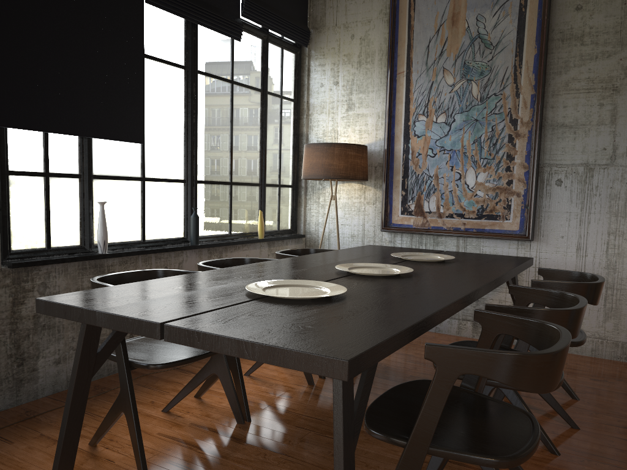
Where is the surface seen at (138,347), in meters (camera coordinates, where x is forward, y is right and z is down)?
(3.22, -1.04, 0.56)

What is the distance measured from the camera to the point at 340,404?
6.22ft

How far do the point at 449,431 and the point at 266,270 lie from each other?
1753 millimetres

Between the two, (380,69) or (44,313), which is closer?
(44,313)

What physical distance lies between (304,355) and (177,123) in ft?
12.3

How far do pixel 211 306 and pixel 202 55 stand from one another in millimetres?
3529

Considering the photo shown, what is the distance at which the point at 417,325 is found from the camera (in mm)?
2236

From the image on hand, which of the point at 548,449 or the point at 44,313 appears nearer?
the point at 44,313

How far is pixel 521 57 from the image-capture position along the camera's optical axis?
538cm

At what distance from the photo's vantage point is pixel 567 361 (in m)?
5.14

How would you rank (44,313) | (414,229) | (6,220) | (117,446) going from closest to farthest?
(44,313) < (117,446) < (6,220) < (414,229)

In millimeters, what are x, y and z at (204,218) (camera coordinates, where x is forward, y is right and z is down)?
(5386, -1085, -335)

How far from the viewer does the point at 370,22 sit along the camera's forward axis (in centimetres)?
621

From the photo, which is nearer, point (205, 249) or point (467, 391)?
point (467, 391)

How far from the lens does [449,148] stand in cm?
581

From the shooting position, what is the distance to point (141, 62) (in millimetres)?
4459

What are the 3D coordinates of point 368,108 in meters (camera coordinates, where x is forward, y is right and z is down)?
(6.31, 0.64, -1.67)

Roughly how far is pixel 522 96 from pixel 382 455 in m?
3.90

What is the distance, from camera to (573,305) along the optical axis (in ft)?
10.0

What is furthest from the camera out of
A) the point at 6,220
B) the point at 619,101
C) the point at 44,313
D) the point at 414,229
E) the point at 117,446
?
the point at 414,229

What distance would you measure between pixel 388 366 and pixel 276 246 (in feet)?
7.06

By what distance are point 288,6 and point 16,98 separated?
3.59 metres

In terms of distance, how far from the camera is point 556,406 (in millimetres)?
3642
